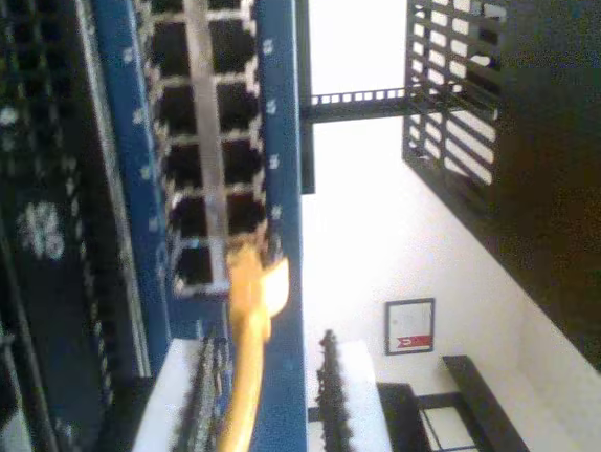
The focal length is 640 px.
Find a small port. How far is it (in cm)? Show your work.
Pixel: (231, 41)
Edges: (230, 20), (236, 71)
Size in pixels = √((236 − 230)² + (71 − 20)²) = 51 px
Real size ≈ 1.1 cm
Distance from the camera = focal length × real size / size in pixels = 640 × 1.1 / 51 = 13.8 cm
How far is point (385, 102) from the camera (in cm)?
85.5
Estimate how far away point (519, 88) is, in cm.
35.5
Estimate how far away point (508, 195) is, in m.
0.383
